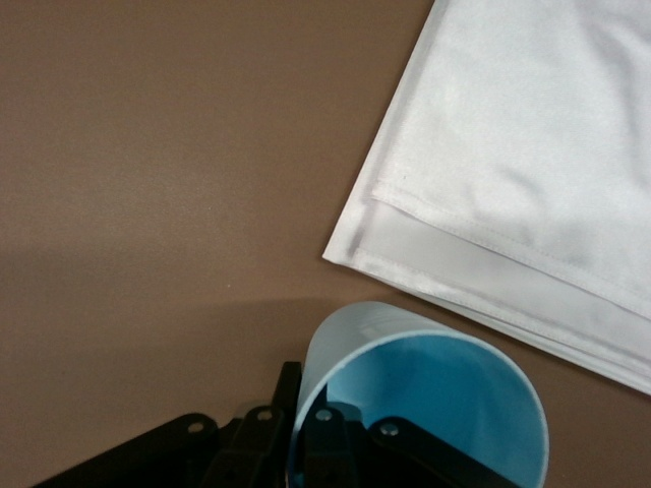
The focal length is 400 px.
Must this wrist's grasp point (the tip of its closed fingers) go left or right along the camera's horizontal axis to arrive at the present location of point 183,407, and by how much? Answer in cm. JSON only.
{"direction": "left", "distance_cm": 7.4}

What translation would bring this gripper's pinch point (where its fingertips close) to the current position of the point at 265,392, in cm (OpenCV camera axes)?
(-2.6, 2.1, 6.3)

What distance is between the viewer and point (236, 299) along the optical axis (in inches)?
8.82

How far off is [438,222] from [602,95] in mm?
117

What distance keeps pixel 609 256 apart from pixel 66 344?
0.315 meters

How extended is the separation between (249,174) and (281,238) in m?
0.040

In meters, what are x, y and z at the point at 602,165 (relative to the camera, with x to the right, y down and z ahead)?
(0.156, -0.047, 0.222)

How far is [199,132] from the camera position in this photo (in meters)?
0.218

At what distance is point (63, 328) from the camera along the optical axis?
22.2 centimetres

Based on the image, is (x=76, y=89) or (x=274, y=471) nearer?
(x=274, y=471)

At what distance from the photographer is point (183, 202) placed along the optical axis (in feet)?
0.723

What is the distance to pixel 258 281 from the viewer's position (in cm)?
22.4

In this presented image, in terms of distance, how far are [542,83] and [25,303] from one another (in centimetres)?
31.5

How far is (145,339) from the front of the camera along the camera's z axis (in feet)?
0.734

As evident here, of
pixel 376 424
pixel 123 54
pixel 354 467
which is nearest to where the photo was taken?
pixel 354 467

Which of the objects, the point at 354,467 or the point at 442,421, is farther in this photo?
the point at 442,421

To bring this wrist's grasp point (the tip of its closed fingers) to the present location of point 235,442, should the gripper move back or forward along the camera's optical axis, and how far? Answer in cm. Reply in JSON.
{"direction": "back", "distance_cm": 6.4}

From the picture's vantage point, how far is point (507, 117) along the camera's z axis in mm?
219

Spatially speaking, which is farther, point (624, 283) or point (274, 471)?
point (624, 283)

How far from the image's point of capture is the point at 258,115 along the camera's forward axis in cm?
21.9

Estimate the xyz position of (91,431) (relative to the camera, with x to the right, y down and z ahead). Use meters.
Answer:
(-0.137, 0.106, 0.226)

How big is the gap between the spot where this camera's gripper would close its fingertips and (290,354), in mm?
63

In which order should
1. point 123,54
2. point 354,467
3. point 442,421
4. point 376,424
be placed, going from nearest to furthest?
point 354,467
point 376,424
point 442,421
point 123,54

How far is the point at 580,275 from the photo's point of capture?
0.736 ft

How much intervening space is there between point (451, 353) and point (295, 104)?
0.153 metres

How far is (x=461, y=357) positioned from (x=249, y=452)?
10.8 cm

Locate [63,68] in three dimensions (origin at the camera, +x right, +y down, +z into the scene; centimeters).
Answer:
(-14.5, -9.9, 21.4)
